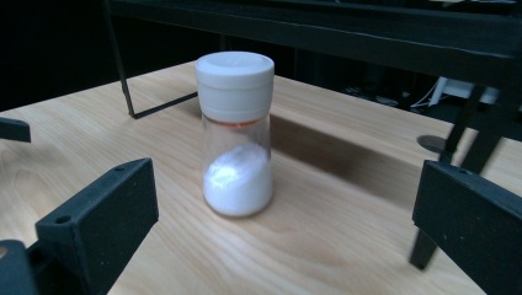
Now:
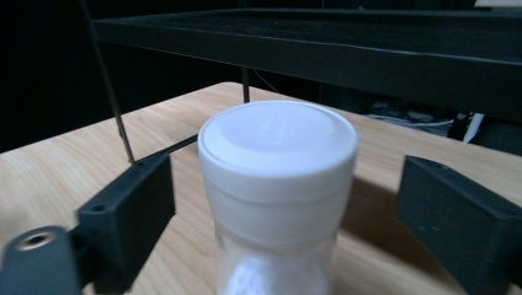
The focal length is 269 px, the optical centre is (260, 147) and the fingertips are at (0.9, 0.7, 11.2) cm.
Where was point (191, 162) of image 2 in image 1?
[179, 116]
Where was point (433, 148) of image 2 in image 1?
[366, 109]
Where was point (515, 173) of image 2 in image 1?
[414, 125]
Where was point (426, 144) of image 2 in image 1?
[361, 107]
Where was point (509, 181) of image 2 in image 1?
[408, 129]
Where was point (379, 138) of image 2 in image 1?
[327, 102]
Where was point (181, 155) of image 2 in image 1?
[171, 111]
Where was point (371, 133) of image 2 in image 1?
[321, 99]
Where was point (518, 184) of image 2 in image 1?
[413, 131]
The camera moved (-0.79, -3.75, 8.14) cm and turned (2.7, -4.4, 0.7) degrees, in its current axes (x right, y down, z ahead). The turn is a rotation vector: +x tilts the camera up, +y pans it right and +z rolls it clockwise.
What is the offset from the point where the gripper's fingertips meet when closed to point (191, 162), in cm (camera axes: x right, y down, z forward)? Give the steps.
Match in image 1: (179, 116)
Lens distortion: small
With the camera's turn undone = (179, 116) rotated by (-2.7, 4.4, -0.7) degrees = (201, 130)
Shift in y = 130 - 162 = -32 px
Pixels from centre = 130 - 147 = -17 px
Depth = (focal length * move down - pixels from centre * move ahead) / shift = (269 * (-3.75) - (-17) * 8.14) / (-32) = (-1008.75 - (-138.38)) / (-32) = -870.37 / (-32) = 27.2 cm
Right of the camera = (x - centre x) * depth / focal length = (191 - 260) * 27.2 / 269 = -7.0 cm
Down from the camera = (y - centre y) * depth / focal length = (162 - 147) * 27.2 / 269 = 1.5 cm
Offset = (right, down, depth) - fingertips = (-7.0, 1.5, 27.2) - (0.9, 0.7, 11.2) = (-7.9, 0.8, 16.0) cm
Between the fingers? no
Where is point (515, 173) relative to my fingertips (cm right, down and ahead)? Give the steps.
Match in image 1: (414, 125)
Lens distortion: small
With the camera's turn undone = (414, 125) rotated by (-2.7, 4.4, -0.7) degrees = (442, 135)
Shift in x = 442 - 515 = -73 px
Pixels from centre = 442 - 260 = 182 px
Depth = (focal length * move right - pixels from centre * move ahead) / shift = (269 * (-0.79) - 182 * 8.14) / (-73) = (-212.51 - 1481.48) / (-73) = -1693.99 / (-73) = 23.2 cm
Right of the camera: about 22.2 cm
Down from the camera: about 2.3 cm
Offset = (right, down, depth) - fingertips = (22.2, 2.3, 23.2) - (0.9, 0.7, 11.2) = (21.3, 1.6, 12.0) cm
Between the fingers? no
